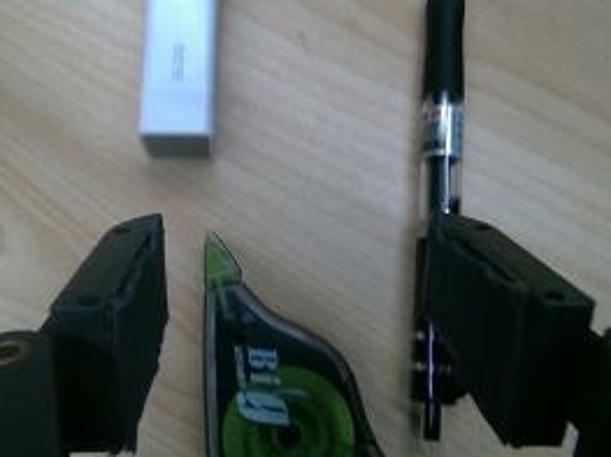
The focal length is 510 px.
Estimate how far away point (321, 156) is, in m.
0.152
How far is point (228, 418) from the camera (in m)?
0.117
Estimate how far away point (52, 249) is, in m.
0.140
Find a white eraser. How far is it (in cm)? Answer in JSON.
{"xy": [180, 40], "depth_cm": 13.6}
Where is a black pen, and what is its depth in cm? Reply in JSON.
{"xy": [440, 84], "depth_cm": 15.0}
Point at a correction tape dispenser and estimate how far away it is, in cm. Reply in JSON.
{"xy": [282, 411], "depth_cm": 11.6}
